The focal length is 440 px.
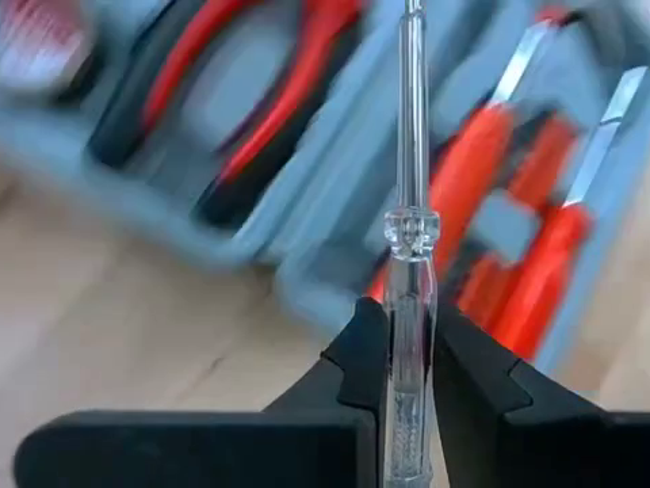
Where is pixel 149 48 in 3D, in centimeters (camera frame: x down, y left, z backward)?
(-6.0, 5.4, -14.0)

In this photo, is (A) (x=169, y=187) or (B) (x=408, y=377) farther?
(A) (x=169, y=187)

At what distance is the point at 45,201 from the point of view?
146mm

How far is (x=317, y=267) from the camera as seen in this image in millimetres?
154

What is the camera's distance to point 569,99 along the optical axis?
18.8 cm

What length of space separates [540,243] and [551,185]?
2.7 cm

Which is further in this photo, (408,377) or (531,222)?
(531,222)

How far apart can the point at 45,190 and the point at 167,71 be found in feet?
0.177

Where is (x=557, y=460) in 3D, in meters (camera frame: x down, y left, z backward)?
(0.023, -0.024, -0.043)

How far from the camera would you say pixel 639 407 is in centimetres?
22.8

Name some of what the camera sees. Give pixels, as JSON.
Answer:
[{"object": "clear-handled screwdriver", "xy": [405, 161]}]

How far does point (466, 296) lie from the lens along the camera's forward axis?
17.1 cm

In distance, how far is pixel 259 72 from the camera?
0.149 m

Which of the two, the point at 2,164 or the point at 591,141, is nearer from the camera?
the point at 2,164

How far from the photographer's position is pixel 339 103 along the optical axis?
155 millimetres

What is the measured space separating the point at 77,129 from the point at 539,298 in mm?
178

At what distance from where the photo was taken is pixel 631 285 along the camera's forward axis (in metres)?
0.226

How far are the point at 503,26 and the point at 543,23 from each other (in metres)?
0.022
